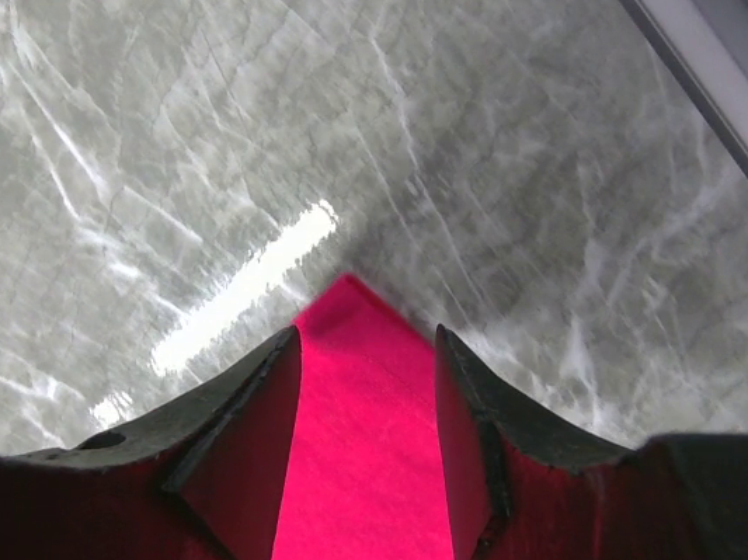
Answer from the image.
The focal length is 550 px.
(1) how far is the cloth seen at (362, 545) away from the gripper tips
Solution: roughly 8.6 centimetres
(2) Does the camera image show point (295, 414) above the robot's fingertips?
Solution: no
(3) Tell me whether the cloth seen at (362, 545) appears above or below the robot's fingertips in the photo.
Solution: below
